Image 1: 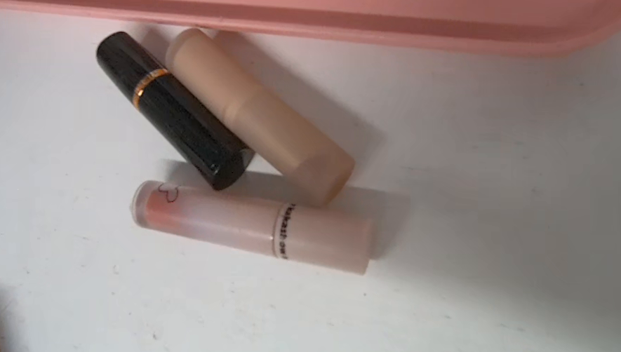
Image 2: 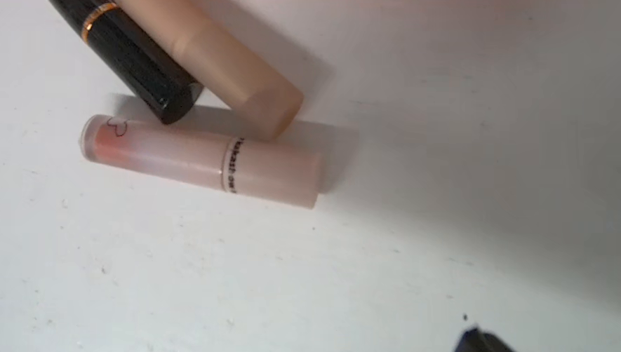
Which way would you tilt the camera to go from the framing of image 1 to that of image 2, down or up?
down
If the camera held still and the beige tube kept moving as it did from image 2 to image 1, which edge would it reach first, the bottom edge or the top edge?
the bottom edge
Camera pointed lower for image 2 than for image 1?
yes
